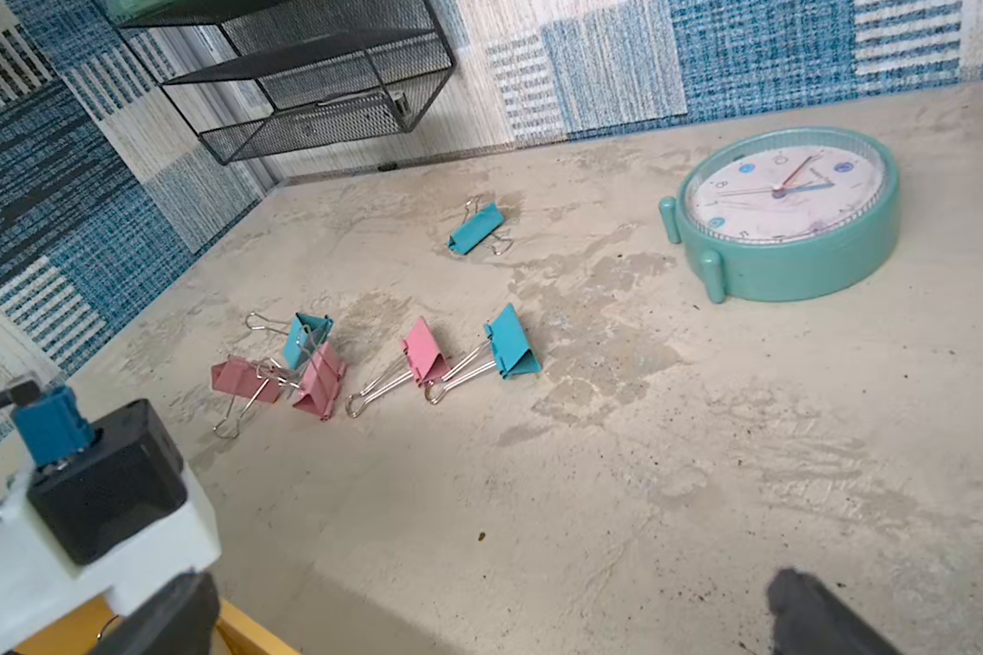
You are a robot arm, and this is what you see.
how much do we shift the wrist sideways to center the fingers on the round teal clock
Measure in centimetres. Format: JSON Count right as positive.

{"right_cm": 17.3}

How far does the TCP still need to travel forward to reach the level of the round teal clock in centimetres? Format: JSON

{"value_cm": 27.1}

